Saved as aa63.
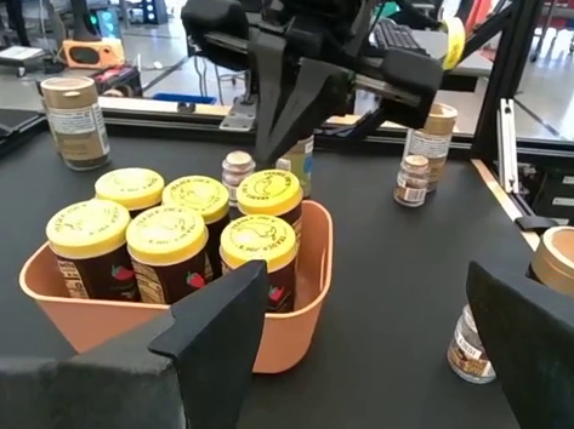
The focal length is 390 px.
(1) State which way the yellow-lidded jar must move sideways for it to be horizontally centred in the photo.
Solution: right
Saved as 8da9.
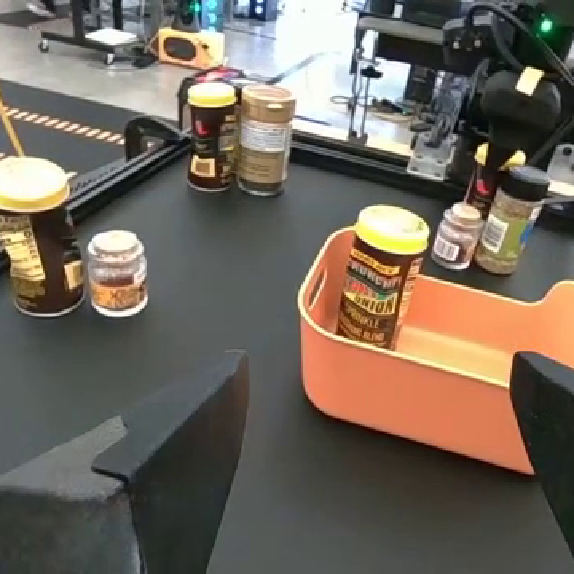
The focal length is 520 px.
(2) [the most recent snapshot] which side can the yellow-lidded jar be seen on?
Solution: left
